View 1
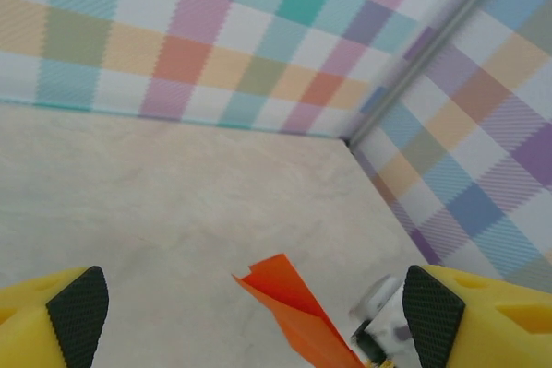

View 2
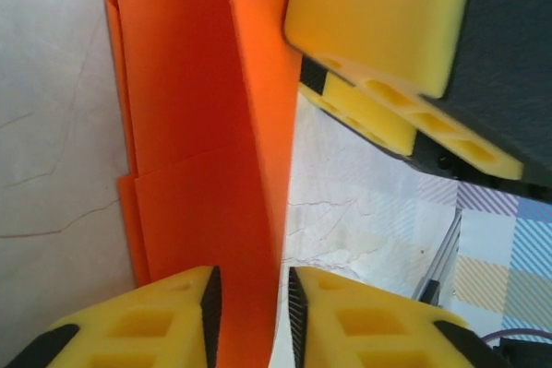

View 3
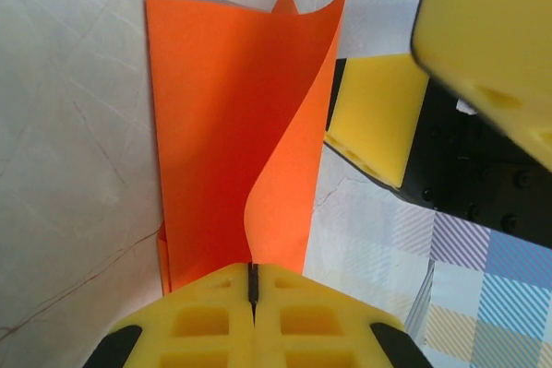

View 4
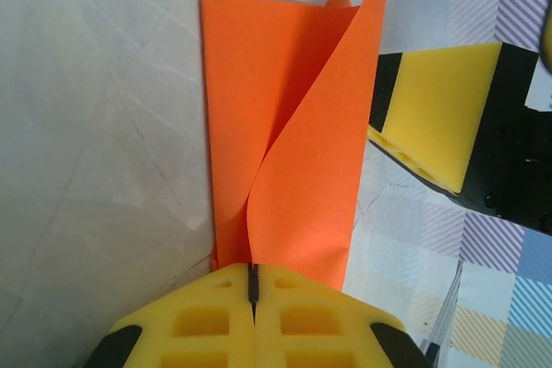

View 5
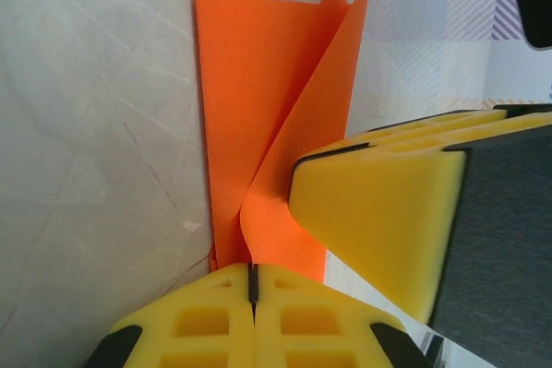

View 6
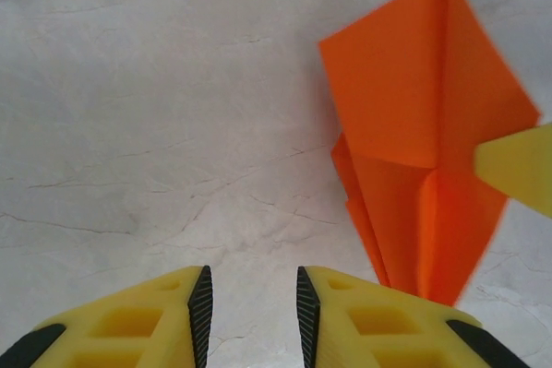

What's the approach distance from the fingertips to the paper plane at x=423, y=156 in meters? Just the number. 0.098
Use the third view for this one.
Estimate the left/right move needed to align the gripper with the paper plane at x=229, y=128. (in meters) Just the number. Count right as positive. -0.007
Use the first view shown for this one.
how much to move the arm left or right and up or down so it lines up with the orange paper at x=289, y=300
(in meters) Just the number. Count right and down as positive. [0.034, 0.193]
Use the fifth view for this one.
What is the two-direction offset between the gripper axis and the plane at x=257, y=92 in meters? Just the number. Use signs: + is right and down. [0.001, -0.045]
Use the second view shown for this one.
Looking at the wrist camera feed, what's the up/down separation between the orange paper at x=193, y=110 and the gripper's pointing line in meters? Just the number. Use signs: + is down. -0.040
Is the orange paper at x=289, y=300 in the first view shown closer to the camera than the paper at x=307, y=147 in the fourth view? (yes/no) no
